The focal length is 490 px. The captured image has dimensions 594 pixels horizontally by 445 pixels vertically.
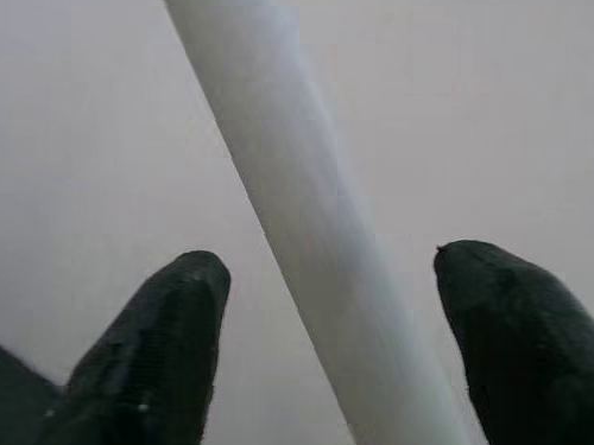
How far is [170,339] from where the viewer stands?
0.07m

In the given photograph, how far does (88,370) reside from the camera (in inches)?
2.51

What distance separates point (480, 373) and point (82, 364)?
0.06 meters

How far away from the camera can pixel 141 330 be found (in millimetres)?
69

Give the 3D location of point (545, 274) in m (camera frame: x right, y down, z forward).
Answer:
(0.039, 0.008, 0.077)

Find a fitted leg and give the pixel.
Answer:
[299,237]

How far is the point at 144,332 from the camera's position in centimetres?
6.8

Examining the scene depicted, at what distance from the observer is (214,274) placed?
93mm

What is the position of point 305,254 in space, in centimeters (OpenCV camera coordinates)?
(0.2, 0.7, 10.4)

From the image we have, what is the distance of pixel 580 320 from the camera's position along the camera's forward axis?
0.07m

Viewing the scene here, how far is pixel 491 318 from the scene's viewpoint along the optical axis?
0.07 metres

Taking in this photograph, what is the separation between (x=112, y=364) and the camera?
0.208 ft
